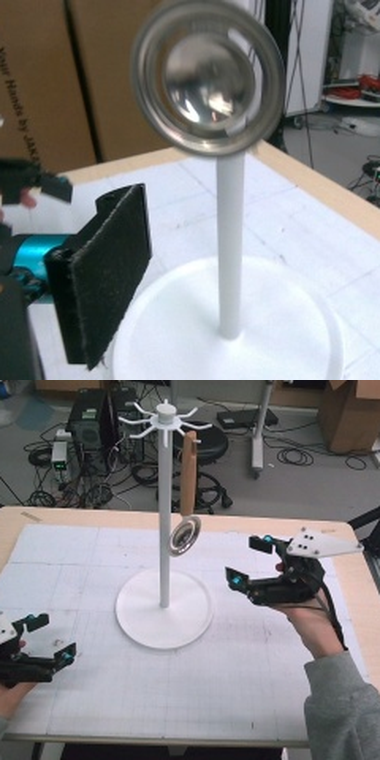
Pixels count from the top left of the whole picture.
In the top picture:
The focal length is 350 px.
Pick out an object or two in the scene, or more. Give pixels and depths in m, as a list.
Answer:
- hanging ladle (206, 75): 0.191 m

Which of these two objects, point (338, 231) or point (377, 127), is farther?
point (377, 127)

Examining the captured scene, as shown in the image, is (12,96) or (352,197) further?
(12,96)

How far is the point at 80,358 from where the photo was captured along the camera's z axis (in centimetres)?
7.2

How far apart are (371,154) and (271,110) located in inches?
88.93

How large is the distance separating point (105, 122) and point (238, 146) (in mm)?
1813

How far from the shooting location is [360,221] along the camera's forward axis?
464 mm

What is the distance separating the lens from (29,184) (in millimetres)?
423

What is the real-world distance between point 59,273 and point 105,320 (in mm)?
17

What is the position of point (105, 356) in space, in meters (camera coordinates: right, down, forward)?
(-0.074, 0.150, 0.324)

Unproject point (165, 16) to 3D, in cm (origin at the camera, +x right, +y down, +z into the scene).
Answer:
(-1.2, -8.7, 17.7)

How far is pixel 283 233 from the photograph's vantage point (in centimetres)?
44.7

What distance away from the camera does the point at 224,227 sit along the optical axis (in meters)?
0.250

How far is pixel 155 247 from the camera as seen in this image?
45.1cm

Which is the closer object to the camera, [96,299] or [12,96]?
[96,299]

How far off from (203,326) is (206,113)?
213mm

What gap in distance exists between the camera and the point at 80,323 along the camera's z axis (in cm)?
7.0

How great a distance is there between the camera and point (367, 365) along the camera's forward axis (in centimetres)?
28.5
